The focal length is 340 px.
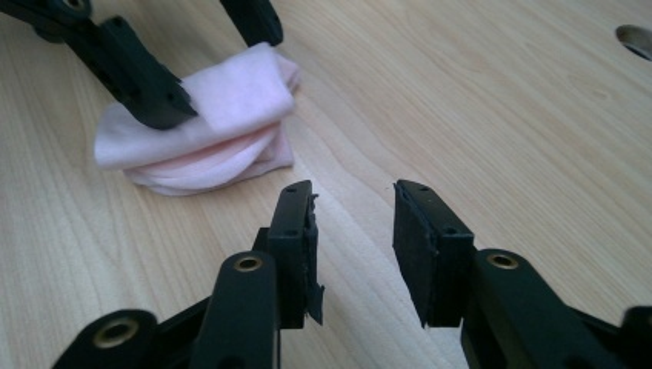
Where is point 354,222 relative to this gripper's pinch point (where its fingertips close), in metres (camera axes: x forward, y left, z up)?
(0.043, -0.005, -0.011)

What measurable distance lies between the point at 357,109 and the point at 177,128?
98mm

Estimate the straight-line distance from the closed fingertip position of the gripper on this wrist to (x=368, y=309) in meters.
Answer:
0.051

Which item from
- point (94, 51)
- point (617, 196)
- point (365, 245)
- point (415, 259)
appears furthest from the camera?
point (617, 196)

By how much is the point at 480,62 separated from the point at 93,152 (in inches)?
9.45

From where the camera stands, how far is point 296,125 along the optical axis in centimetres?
18.1

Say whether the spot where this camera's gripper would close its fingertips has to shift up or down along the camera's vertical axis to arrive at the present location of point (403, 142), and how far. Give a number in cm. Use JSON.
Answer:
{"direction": "up", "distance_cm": 3.0}

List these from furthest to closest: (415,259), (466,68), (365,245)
(466,68) → (365,245) → (415,259)

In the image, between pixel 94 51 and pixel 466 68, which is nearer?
pixel 94 51

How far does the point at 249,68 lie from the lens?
0.157 meters

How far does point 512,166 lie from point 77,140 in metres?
0.225

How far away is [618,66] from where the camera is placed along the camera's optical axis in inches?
9.74

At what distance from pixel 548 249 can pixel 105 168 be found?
202mm

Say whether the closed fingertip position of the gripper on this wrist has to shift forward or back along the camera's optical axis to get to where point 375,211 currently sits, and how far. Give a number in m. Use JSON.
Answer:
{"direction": "forward", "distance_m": 0.047}

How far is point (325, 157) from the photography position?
0.565 ft

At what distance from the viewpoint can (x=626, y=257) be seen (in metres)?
0.162

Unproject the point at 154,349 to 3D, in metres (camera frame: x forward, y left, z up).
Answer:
(0.054, 0.028, -0.027)

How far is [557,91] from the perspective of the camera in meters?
0.224

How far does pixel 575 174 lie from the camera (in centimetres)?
18.7

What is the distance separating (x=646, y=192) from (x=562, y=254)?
77mm

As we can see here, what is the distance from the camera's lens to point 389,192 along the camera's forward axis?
16.6 centimetres

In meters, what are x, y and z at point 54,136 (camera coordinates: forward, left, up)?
(0.160, 0.130, 0.023)

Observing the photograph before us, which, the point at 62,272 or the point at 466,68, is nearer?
the point at 62,272

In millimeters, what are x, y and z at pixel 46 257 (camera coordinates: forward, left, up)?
(131, 110, -29)

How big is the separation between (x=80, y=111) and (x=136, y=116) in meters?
0.064

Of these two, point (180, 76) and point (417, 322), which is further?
point (180, 76)

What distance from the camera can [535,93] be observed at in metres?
0.221
